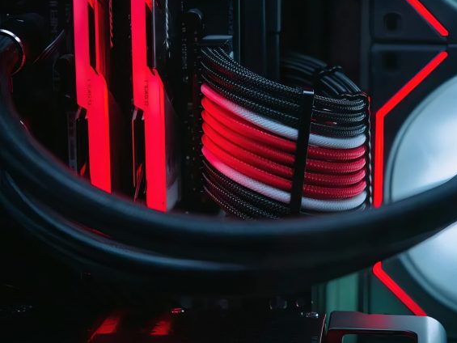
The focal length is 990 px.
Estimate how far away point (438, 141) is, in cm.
40.3
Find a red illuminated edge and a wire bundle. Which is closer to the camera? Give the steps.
Red illuminated edge: pixel (381, 124), depth ≈ 40.8 cm
Wire bundle: pixel (273, 141), depth ≈ 36.6 cm
Depths: 36.6 < 40.8
Closer to the camera: wire bundle
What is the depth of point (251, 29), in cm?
40.8
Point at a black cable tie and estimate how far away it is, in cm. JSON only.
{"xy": [302, 150], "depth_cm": 36.4}
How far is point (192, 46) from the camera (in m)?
0.40
